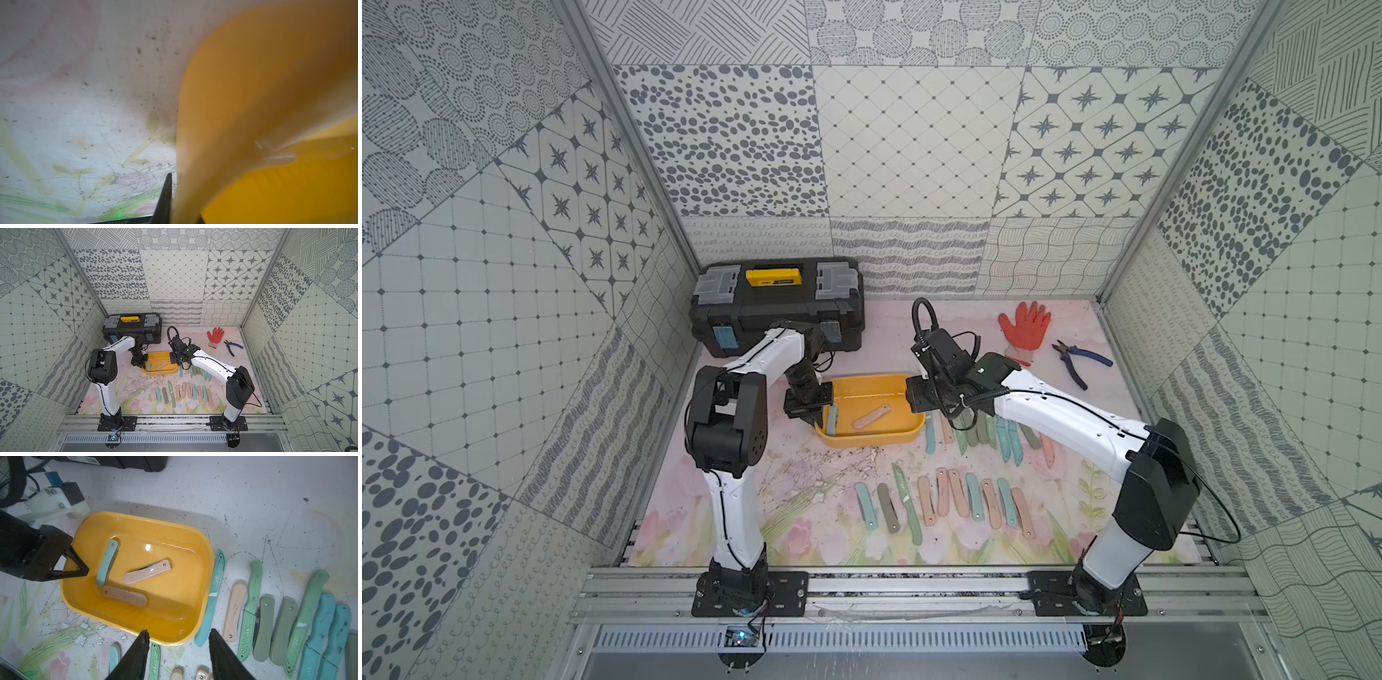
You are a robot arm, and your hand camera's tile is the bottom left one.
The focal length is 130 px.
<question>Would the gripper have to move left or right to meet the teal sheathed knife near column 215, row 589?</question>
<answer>right</answer>
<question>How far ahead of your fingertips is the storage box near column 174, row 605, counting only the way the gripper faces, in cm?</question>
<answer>12</answer>
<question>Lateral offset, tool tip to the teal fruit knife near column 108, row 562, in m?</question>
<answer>left by 0.15</answer>
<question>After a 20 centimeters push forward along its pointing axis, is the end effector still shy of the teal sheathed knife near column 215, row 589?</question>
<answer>Nope</answer>
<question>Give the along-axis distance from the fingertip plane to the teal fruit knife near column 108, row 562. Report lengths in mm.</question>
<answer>178</answer>
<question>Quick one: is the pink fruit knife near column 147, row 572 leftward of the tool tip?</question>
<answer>Yep</answer>
